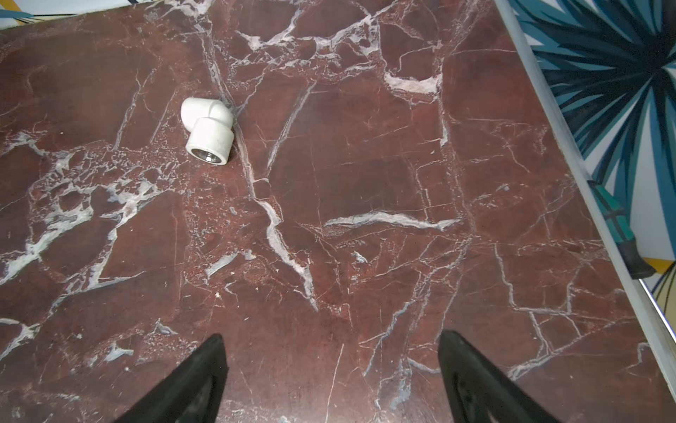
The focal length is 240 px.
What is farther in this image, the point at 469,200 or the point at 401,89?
the point at 401,89

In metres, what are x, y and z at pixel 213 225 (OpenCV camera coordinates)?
(-0.121, 0.017, 0.242)

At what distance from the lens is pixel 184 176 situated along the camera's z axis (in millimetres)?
257

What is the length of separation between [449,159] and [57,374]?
1.373 feet

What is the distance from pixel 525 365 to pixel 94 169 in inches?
18.27

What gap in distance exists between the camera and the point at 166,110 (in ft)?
0.915

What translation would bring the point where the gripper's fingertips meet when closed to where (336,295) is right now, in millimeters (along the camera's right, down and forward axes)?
(3, 26, 126)

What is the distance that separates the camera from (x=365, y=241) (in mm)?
233

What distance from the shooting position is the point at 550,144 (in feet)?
0.821

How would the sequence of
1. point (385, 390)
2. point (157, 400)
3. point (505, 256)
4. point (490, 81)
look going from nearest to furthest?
point (157, 400)
point (385, 390)
point (505, 256)
point (490, 81)

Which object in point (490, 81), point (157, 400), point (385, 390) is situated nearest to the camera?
point (157, 400)

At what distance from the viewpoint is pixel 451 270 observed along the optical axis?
223 mm

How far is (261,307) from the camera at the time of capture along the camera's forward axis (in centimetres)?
22.2

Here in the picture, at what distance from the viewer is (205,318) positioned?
0.221 meters

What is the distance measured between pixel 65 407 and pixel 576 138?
0.600 metres

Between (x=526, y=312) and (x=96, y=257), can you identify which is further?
(x=96, y=257)

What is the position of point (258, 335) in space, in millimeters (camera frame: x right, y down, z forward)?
(-67, 108, 216)

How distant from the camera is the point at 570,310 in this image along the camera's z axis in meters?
0.211

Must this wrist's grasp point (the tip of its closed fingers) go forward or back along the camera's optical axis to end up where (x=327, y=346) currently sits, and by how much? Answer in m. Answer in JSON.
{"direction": "forward", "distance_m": 0.116}

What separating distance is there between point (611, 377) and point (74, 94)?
61.5 cm

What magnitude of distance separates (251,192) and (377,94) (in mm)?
176

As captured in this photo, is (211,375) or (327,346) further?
(327,346)

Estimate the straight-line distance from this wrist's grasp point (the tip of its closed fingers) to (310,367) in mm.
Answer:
139

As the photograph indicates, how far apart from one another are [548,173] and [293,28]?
332mm

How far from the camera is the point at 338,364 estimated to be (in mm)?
207

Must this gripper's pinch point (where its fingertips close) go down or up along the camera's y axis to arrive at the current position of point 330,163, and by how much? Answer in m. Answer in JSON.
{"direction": "up", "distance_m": 0.095}

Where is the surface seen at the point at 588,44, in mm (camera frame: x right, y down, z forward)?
(294, -174, 271)
